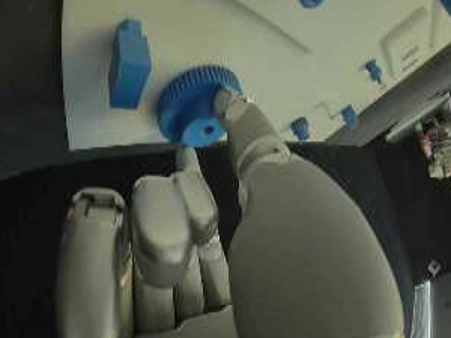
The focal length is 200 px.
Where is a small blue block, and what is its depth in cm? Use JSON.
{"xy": [130, 63], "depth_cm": 6.2}
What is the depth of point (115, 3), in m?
0.059
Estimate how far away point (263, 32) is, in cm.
10.4
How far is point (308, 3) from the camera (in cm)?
6.4
